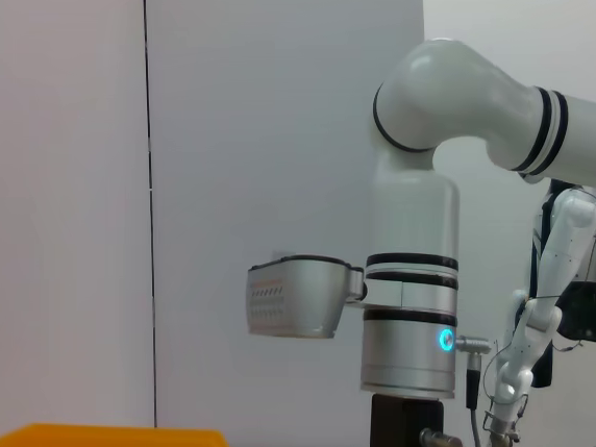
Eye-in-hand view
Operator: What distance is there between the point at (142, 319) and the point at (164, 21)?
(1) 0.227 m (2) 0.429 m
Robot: 2
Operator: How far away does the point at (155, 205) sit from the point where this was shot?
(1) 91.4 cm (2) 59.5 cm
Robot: 1
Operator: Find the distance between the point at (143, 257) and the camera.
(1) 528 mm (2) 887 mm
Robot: 2
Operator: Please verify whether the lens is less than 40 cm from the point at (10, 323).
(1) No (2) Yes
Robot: 1
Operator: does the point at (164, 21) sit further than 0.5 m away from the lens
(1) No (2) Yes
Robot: 2
